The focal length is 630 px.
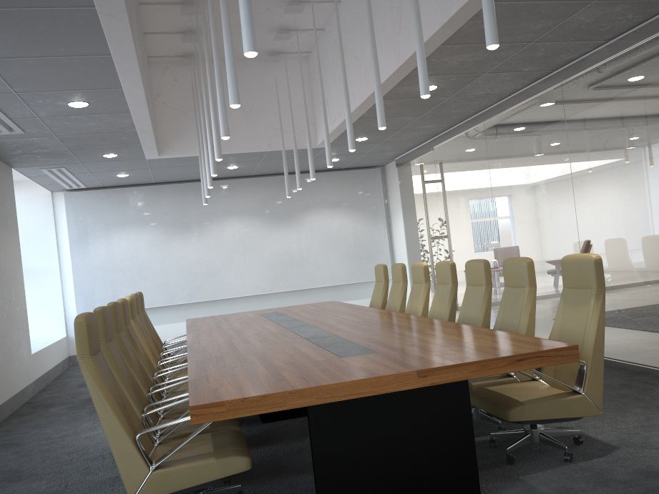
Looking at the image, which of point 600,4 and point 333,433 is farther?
point 600,4

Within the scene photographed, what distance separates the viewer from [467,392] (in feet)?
12.6

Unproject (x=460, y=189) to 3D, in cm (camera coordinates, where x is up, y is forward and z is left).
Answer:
(95, 1050, -217)

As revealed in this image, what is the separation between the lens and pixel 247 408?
3.35m

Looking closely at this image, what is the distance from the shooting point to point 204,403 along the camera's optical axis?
332 cm

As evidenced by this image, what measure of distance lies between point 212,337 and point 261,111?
5146mm

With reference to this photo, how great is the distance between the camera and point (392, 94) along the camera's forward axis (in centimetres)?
782

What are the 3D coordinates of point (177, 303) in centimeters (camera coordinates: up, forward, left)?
(-116, 1303, 312)

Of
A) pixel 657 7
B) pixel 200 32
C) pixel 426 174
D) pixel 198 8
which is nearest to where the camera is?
pixel 657 7

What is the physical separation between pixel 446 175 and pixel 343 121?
2.71 meters

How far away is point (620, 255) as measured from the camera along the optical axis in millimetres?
6819

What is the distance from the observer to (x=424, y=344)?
4.50m

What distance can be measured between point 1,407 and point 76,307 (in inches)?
189

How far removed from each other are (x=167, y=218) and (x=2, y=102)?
666 centimetres

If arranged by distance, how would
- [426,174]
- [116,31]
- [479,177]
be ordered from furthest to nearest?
[426,174] > [479,177] > [116,31]

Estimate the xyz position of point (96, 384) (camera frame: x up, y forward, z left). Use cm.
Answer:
(-81, 377, 138)

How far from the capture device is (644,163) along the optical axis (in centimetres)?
633

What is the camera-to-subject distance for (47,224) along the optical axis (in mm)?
12707

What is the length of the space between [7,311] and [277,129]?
16.1 ft

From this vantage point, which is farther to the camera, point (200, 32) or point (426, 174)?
point (426, 174)

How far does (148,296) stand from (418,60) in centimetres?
978

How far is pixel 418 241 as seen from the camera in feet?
41.4

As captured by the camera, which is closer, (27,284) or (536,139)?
(536,139)
